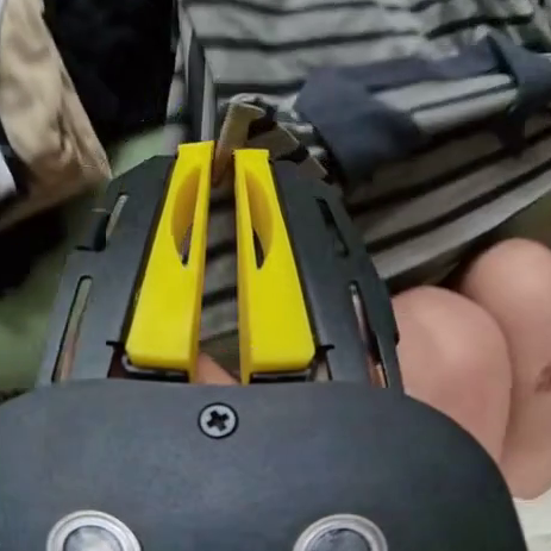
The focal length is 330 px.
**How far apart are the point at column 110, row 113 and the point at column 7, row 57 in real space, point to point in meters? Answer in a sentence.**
The actual distance between the point at column 110, row 113 and the point at column 7, row 57 is close to 0.088 metres.

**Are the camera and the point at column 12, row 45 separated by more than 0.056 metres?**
yes

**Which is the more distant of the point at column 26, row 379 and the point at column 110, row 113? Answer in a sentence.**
Checking the point at column 26, row 379 against the point at column 110, row 113, the farther from the camera turns out to be the point at column 26, row 379.

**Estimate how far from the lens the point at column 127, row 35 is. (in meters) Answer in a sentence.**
From the lens, the point at column 127, row 35 is about 0.192 metres away.

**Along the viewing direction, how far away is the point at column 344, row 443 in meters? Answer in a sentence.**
The photo places the point at column 344, row 443 at a depth of 0.057 metres.

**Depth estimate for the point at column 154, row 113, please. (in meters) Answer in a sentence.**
Relative to the camera, the point at column 154, row 113 sits at a depth of 0.228 metres.

